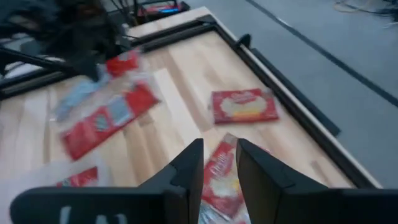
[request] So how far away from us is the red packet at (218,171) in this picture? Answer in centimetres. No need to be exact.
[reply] 43 centimetres.
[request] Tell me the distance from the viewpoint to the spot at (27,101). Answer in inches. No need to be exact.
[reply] 24 inches.
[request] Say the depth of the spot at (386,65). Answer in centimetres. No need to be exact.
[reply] 205 centimetres.
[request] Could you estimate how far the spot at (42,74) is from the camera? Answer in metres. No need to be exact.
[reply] 0.68 metres.
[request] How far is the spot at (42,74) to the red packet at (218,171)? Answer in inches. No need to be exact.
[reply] 27 inches.
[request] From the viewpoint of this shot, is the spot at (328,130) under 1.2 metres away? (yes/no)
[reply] Yes.
